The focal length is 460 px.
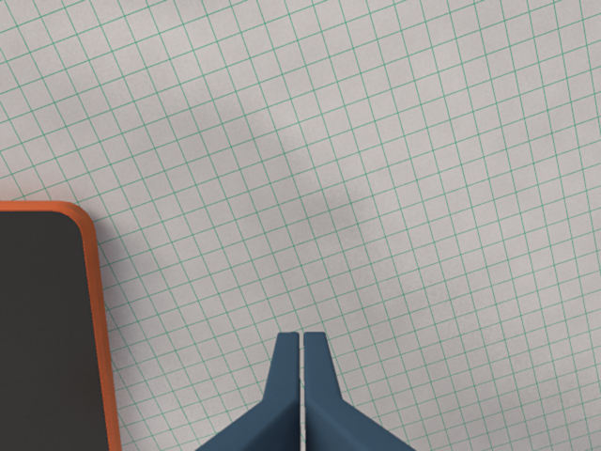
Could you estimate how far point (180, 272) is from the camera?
16.6 cm

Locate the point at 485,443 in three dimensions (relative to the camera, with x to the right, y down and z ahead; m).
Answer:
(0.078, 0.092, 0.193)

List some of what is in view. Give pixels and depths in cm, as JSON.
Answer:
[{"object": "phone", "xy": [53, 333], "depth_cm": 16.2}]

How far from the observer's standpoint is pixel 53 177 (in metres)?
0.15

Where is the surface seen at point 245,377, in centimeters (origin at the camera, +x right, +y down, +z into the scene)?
(-2.2, 6.0, 18.0)

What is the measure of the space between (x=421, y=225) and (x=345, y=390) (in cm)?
7.3

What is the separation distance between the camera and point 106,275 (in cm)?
16.6

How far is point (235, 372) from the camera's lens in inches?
7.04

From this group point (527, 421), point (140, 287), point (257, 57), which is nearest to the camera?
point (257, 57)

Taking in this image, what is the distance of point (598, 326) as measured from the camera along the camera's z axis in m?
0.18

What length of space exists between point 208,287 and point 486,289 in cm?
10.4

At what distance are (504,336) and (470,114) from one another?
0.287 ft

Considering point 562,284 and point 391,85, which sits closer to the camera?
point 391,85

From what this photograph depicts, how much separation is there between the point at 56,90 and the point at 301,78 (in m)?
0.08

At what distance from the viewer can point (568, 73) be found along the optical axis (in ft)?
0.50

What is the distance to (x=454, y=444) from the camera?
19.2cm

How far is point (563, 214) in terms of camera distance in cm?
16.6

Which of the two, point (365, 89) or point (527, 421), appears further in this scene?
point (527, 421)
